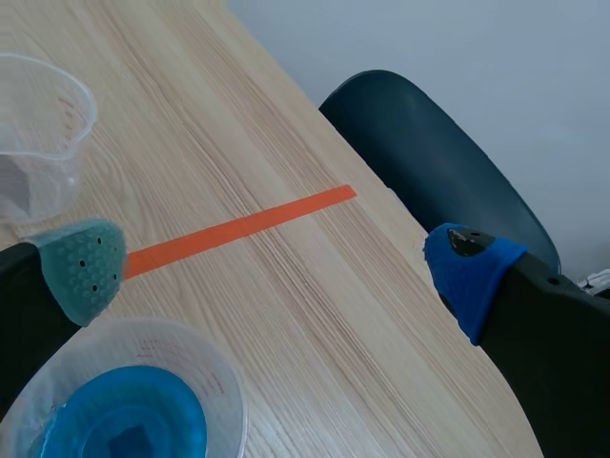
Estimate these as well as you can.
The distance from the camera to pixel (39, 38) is 0.384 m.
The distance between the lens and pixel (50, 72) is 0.253 m.
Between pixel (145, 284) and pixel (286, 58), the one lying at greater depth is pixel (286, 58).
